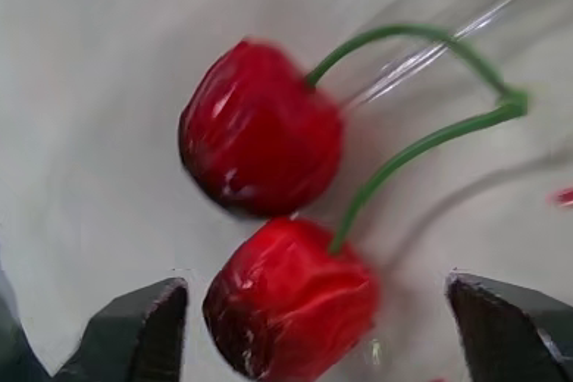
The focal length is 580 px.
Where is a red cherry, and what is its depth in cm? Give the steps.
Location: (260, 135)
Endpoints: (201, 81), (318, 195)
Size in the image = √((318 − 201)² + (195 − 81)²) = 163 px
True size ≈ 3.0 cm
Depth = focal length × true size / size in the image = 580 × 3.0 / 163 = 10.7 cm
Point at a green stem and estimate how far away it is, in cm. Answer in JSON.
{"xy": [514, 103], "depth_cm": 9.6}
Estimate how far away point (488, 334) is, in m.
0.095
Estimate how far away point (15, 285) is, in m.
0.171
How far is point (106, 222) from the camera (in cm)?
14.6
